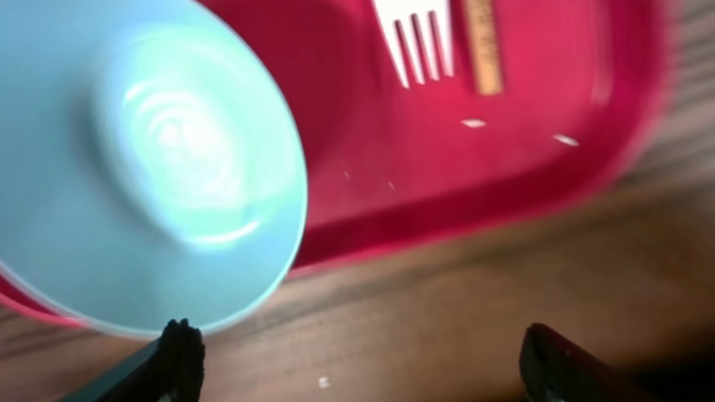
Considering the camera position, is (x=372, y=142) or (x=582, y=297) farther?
(x=582, y=297)

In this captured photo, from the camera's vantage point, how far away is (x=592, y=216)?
16.6 centimetres

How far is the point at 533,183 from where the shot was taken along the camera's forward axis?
0.509 ft

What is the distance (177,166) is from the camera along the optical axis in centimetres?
16.9

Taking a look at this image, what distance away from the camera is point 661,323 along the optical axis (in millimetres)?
181

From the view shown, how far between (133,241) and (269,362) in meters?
0.09

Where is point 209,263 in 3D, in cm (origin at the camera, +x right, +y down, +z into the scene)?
(-6.6, 2.8, 17.7)

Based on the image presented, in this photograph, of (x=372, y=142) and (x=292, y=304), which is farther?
(x=292, y=304)

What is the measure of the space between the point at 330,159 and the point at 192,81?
6.2 centimetres

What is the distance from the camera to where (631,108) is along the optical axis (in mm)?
137

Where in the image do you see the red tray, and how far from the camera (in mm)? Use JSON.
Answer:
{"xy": [521, 147], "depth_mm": 155}

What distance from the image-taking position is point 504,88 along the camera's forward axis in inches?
5.81

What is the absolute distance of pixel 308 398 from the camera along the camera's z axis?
0.703 ft

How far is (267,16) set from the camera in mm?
146

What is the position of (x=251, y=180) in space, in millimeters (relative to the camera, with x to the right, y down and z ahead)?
(-45, -9, 168)

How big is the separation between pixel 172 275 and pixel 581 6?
19.1cm

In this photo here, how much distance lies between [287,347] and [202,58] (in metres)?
0.14

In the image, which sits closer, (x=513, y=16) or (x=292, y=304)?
(x=513, y=16)
